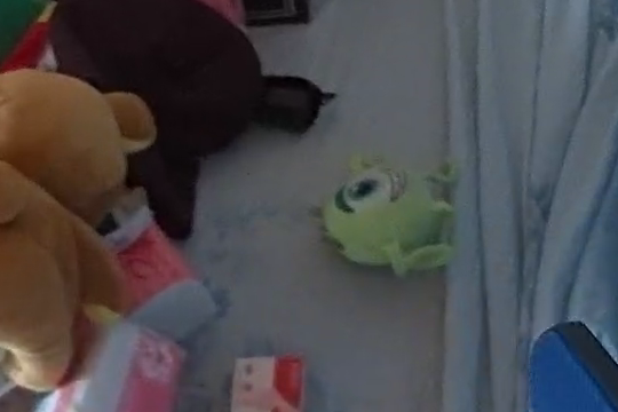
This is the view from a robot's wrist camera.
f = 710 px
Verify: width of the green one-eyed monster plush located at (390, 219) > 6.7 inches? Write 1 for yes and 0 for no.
0
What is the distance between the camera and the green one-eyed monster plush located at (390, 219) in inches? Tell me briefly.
The camera is 16 inches from the green one-eyed monster plush located at (390, 219).
